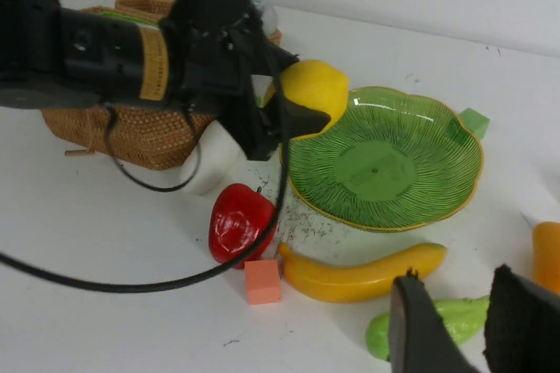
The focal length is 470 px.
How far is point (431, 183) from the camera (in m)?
0.604
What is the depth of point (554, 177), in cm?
59.7
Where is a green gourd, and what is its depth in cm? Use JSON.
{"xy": [462, 313], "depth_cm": 44.9}
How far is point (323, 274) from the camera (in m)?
0.499
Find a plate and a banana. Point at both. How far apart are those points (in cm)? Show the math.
Plate: at (386, 171), depth ≈ 62.4 cm
Banana: at (358, 283), depth ≈ 49.0 cm
Offset across the image ≈ 13.8 cm
Depth offset = 62.4 - 49.0 = 13.4 cm
Straight-line distance = √(offset across the image² + depth offset²) = √(13.8² + 13.4²) = 19.2 cm
